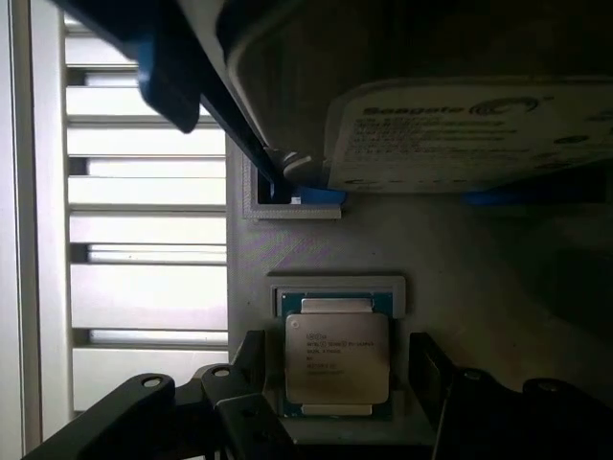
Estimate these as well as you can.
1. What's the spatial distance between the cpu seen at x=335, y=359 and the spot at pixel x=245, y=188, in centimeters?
7.7
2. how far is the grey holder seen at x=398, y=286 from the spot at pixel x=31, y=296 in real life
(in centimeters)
16.9
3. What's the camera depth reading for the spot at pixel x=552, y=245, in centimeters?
15.9
